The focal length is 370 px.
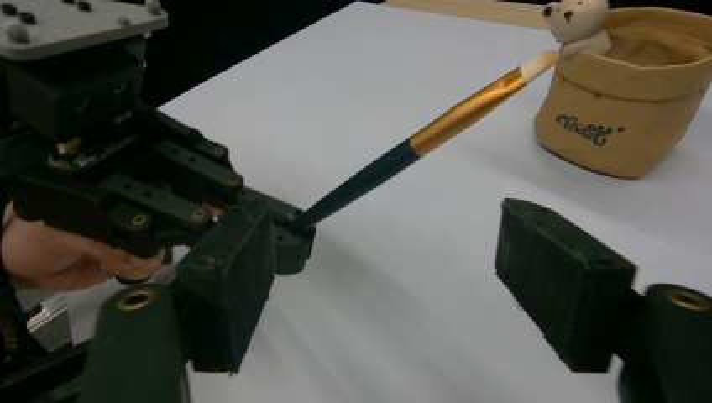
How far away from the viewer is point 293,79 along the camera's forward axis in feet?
1.434

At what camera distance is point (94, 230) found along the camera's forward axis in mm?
151

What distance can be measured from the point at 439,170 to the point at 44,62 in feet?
0.747

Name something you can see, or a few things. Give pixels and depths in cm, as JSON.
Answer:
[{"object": "brush", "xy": [418, 141], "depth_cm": 11.1}, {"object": "pot", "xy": [625, 108], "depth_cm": 19.7}]

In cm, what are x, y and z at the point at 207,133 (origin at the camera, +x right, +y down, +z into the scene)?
(-16.0, -7.3, 39.5)

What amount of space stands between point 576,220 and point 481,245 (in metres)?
0.058

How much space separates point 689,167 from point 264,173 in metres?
0.303

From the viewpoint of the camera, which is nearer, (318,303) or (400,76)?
(318,303)

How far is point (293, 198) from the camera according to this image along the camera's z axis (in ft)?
0.951

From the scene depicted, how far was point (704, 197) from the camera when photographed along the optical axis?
0.681 feet

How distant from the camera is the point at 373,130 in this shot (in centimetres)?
33.0

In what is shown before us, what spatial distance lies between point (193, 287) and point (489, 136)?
10.46 inches

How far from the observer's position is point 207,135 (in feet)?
1.288

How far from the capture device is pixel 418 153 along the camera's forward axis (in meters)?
0.113

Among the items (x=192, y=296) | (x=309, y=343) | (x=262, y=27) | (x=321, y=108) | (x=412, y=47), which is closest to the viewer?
(x=192, y=296)

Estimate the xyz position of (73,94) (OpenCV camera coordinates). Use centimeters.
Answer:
(-10.6, -4.0, 13.6)

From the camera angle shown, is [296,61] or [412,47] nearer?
[412,47]

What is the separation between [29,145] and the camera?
0.498 ft
